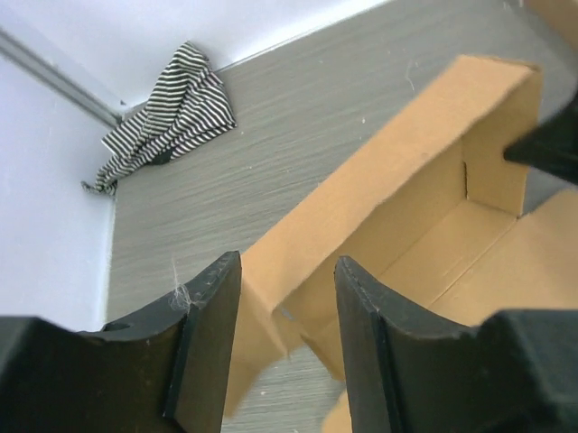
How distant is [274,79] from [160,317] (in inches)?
22.92

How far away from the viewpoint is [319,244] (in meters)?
0.250

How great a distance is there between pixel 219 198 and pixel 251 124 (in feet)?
0.446

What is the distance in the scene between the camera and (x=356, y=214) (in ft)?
0.840

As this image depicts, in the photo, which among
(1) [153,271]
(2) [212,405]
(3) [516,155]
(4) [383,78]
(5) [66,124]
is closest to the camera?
(2) [212,405]

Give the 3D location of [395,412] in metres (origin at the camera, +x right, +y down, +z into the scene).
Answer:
(0.021, 0.039, 0.070)

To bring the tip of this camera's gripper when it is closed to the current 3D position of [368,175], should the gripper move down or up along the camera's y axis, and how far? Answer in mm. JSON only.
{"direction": "up", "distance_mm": 50}

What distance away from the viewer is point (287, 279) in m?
0.239

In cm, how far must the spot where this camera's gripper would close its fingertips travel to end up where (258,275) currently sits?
10.0

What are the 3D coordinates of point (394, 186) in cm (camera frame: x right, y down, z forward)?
(7.7, -2.4, 26.1)

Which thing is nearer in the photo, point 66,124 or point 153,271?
point 153,271

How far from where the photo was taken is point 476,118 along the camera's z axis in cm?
25.9

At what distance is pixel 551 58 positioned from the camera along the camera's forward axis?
1.427 feet

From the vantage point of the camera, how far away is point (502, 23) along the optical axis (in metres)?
0.476

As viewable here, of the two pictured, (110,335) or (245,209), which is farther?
(245,209)

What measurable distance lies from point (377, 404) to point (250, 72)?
24.99 inches

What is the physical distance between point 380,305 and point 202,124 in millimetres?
571

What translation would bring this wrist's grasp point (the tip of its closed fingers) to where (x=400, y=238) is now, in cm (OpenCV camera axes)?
(12.1, 0.5, 22.8)

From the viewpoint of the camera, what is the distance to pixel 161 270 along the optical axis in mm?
558

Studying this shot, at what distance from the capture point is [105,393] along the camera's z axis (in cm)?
4.9

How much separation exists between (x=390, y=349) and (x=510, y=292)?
1.205ft

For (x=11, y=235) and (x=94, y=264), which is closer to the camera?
(x=11, y=235)

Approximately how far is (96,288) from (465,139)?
0.608m

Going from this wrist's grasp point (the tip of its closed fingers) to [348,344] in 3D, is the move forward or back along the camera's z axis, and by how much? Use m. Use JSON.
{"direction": "back", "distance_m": 0.035}

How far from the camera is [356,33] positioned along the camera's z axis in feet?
1.859

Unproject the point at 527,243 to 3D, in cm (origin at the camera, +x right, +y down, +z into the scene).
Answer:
(25.5, 2.7, 37.4)

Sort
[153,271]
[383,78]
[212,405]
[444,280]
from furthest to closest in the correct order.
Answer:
[153,271] → [383,78] → [444,280] → [212,405]
